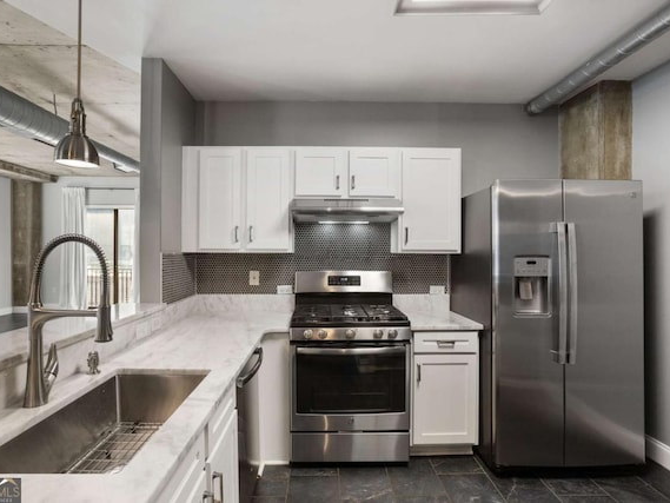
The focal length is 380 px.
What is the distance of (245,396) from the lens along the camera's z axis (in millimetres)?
1873

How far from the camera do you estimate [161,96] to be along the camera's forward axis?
2433mm

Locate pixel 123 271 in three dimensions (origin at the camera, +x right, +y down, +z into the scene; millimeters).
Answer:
(-3399, 322, 5968)

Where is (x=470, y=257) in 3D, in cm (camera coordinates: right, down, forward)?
(98, 4, 278)

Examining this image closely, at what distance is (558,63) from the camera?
2553 mm

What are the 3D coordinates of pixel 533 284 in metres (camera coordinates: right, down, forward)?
(1.26, 0.21, 2.46)

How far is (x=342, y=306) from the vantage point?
9.99 ft

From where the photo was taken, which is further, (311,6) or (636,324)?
(636,324)

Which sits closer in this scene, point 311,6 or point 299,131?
point 311,6

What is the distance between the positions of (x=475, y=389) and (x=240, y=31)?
2673 millimetres

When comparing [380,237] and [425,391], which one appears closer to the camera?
[425,391]

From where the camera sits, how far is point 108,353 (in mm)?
1738

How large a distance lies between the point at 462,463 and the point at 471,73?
8.77ft

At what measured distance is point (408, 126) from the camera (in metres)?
3.21

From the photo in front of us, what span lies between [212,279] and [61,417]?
1.93 meters

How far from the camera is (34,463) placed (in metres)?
1.11

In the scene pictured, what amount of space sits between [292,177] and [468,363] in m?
1.81

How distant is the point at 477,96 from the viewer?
10.1ft

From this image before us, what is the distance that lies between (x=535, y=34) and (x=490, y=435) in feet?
7.99

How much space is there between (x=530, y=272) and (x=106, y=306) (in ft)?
7.52

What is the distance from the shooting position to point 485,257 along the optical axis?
2524 millimetres

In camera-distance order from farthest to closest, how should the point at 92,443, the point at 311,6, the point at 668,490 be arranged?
the point at 668,490
the point at 311,6
the point at 92,443

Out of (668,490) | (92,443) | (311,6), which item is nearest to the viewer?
(92,443)
